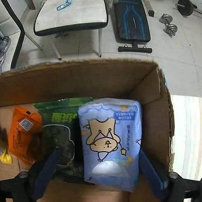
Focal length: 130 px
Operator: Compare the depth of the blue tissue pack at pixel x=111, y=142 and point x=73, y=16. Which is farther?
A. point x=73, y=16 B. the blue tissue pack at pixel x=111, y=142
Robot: A. point x=73, y=16
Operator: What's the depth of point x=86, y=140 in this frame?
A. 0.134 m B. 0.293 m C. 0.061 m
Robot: A. 0.134 m
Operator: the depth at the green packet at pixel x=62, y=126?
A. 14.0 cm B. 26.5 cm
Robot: A. 14.0 cm
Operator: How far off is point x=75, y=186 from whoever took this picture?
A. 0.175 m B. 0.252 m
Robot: A. 0.175 m
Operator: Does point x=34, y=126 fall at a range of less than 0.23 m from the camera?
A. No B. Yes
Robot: B. Yes
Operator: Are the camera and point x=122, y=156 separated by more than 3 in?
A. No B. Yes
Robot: B. Yes
